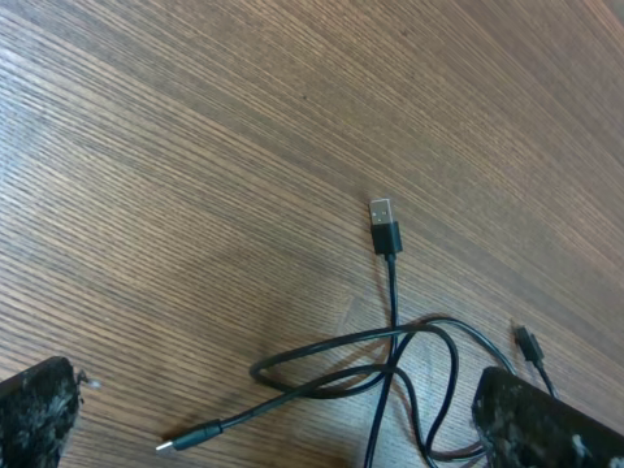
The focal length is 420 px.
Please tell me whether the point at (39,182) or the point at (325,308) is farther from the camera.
the point at (325,308)

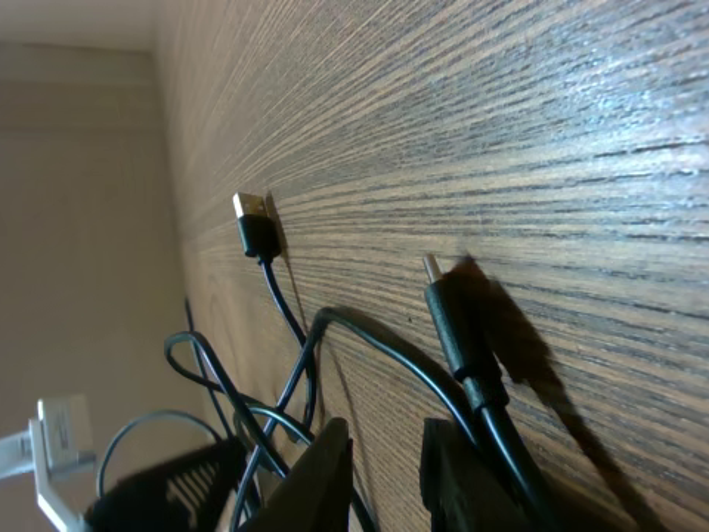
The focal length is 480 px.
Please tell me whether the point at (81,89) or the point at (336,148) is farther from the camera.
the point at (81,89)

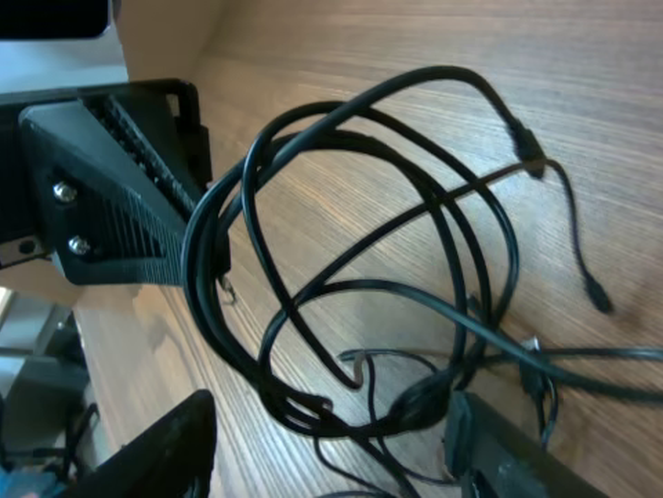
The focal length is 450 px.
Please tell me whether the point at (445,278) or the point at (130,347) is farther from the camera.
the point at (130,347)

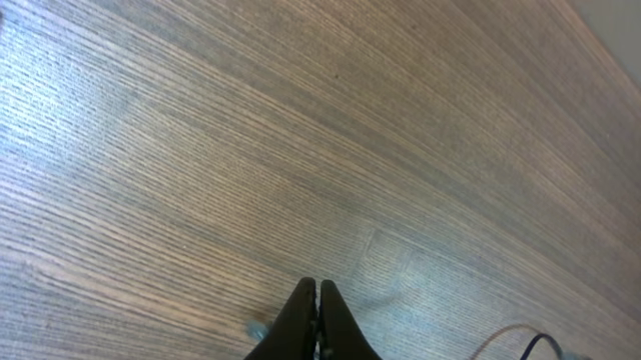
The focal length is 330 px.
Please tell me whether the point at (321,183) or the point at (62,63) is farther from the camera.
the point at (321,183)

